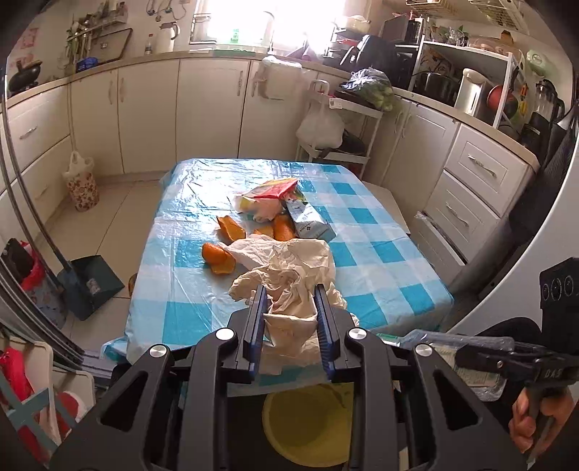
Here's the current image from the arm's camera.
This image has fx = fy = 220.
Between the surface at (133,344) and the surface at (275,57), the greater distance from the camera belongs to the surface at (275,57).
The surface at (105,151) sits 90.7 centimeters from the camera.
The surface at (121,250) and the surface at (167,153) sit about 61.2 centimeters from each other.
